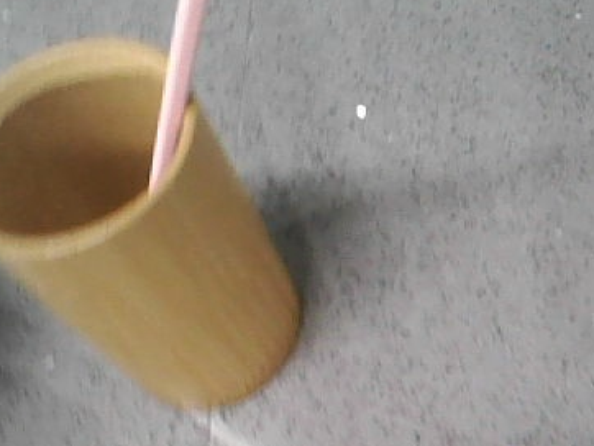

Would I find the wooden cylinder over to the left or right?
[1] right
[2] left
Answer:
2
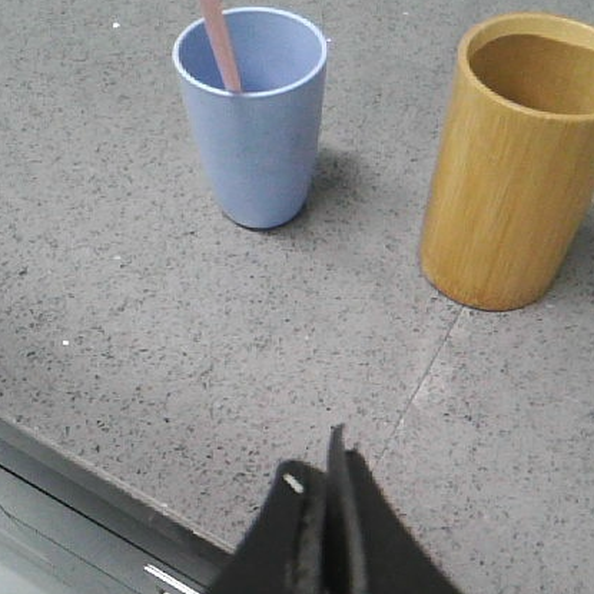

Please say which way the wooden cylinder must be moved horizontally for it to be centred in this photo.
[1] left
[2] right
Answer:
1
